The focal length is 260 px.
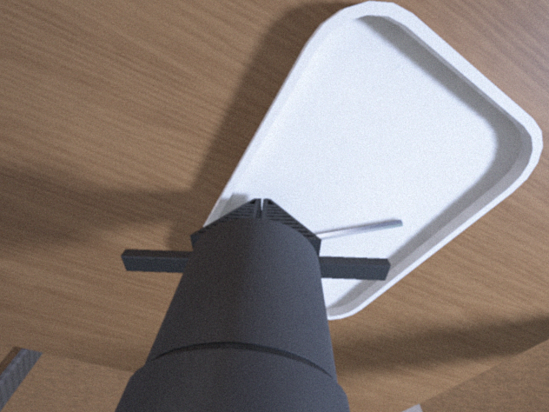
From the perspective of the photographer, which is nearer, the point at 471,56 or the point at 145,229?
the point at 471,56

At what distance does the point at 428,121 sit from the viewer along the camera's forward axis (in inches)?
5.69

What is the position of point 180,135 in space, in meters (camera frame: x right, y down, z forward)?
(-0.056, -0.042, 0.155)

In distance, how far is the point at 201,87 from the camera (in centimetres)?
14.0

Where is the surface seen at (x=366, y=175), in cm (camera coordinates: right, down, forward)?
(5.8, -1.9, 16.4)

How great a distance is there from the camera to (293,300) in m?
0.08

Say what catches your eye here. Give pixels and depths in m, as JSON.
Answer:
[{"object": "tray", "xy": [383, 145], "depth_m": 0.153}]

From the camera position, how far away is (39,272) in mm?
225

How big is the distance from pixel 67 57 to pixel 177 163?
0.07 m

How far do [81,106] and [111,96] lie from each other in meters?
0.02

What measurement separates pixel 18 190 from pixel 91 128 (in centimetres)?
8.0

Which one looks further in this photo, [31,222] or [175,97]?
[31,222]

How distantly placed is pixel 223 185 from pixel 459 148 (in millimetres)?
145

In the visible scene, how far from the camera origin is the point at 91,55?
132 millimetres

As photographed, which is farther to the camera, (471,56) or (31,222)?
(31,222)

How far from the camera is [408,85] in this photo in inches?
5.29

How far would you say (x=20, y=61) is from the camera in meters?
0.13

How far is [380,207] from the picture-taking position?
0.582 feet
